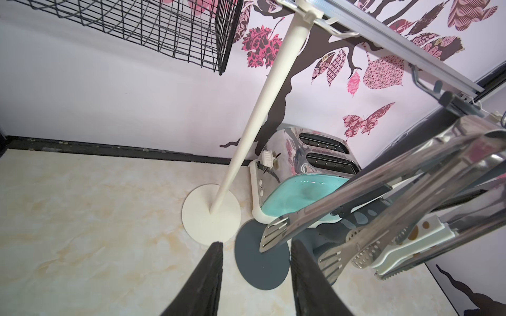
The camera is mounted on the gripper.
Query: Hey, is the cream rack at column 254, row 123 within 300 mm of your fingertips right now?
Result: Yes
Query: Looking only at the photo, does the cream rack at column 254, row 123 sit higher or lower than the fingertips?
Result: Higher
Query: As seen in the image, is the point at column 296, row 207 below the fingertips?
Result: No
